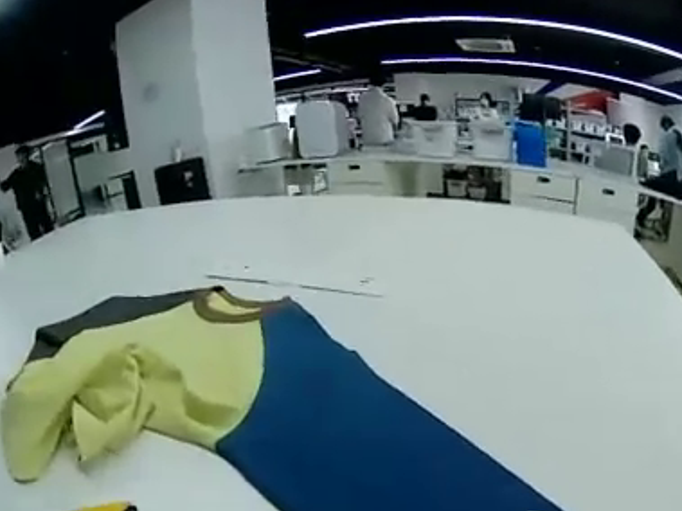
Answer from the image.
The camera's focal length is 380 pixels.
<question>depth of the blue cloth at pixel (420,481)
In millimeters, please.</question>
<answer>200</answer>
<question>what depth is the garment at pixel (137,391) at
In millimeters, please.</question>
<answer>267</answer>
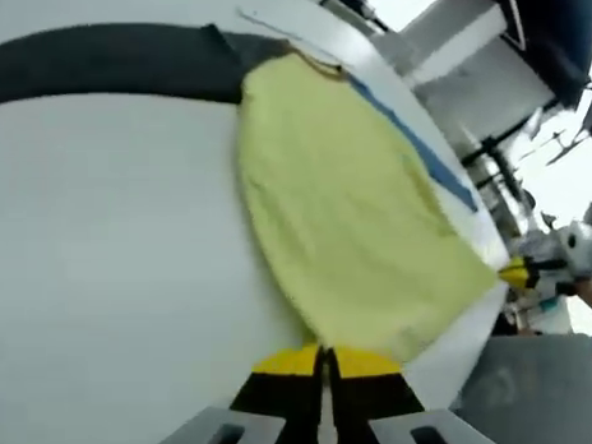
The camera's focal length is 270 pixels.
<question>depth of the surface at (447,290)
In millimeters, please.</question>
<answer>259</answer>
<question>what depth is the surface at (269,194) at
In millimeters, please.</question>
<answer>178</answer>
